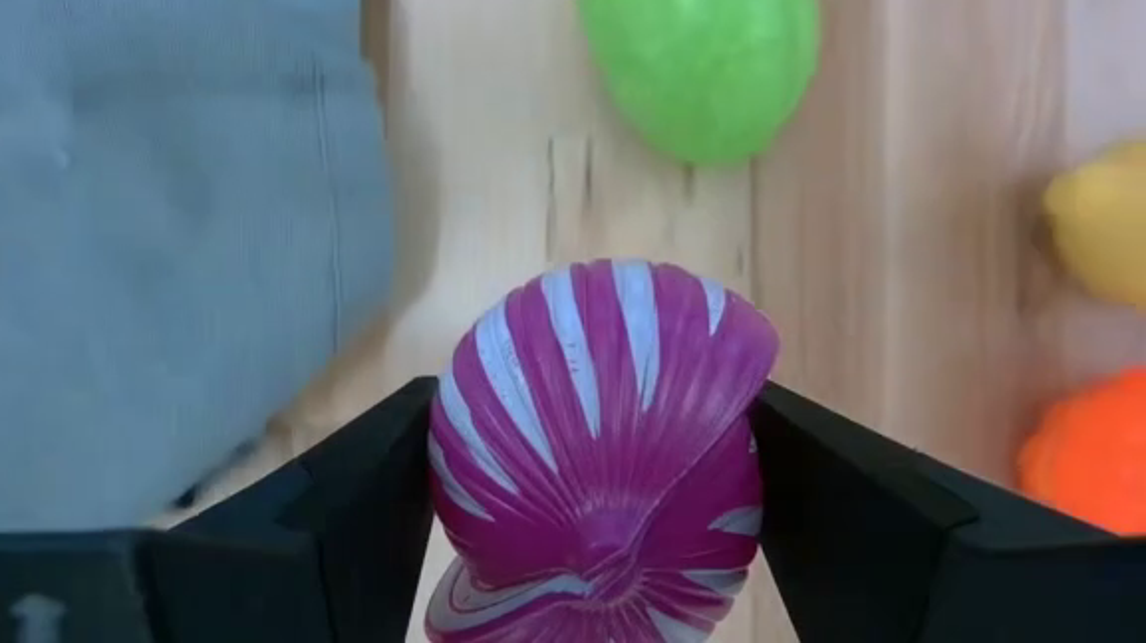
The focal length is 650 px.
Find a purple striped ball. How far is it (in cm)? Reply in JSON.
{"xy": [598, 501], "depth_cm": 7.0}
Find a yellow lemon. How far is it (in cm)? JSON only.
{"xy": [1097, 203], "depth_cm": 13.2}
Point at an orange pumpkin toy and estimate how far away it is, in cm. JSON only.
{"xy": [1087, 451], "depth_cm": 13.7}
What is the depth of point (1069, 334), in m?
0.16
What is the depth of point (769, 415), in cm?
8.8
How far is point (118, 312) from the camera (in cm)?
13.3
